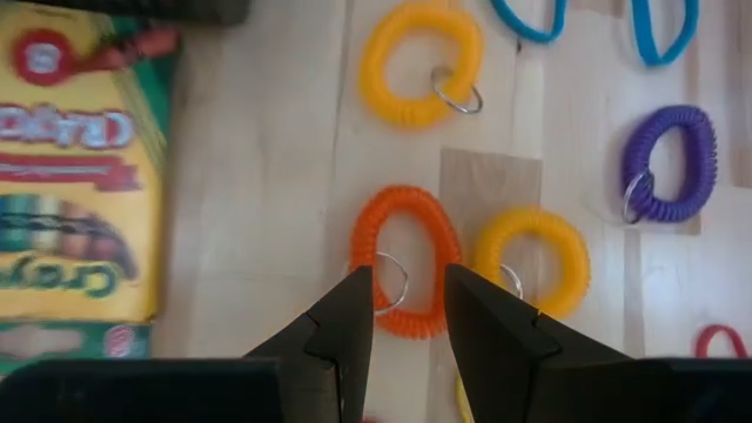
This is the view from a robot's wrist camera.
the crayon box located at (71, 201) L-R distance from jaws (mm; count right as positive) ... -105
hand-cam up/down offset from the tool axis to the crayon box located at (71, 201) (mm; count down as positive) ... -20
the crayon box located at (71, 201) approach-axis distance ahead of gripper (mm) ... 13
